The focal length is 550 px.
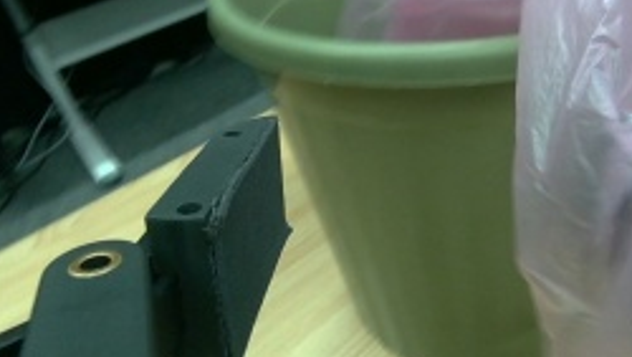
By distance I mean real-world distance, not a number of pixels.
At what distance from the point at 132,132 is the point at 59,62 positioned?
11.95 inches

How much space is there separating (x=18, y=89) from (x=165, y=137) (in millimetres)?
480

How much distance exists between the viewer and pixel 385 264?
0.240 meters

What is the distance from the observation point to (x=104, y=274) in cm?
7.2

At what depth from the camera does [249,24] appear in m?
0.187

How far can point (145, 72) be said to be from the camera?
2193 mm

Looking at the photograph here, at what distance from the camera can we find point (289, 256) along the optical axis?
1.234 feet

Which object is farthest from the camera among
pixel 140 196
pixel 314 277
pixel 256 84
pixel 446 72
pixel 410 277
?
pixel 256 84

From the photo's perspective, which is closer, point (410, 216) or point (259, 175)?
point (259, 175)

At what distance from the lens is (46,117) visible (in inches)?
76.18

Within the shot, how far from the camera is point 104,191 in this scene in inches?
65.94

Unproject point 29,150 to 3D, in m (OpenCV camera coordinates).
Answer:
(-0.918, -0.095, 1.910)

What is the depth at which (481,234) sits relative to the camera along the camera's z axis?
20.2 cm

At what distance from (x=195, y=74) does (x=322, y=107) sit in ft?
6.855

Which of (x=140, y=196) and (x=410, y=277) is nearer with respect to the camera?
(x=410, y=277)

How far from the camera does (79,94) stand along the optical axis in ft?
6.723

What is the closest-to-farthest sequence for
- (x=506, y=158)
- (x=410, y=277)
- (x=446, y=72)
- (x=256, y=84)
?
(x=446, y=72) → (x=506, y=158) → (x=410, y=277) → (x=256, y=84)

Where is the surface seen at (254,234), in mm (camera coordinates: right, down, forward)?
(-10, 9, 91)

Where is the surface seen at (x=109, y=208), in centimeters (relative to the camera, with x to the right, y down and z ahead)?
(-16.3, 2.3, 46.9)

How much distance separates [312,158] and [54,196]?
1670 mm

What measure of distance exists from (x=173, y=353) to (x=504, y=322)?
193mm

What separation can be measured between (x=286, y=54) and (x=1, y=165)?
5.542 ft

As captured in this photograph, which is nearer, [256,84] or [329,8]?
[329,8]
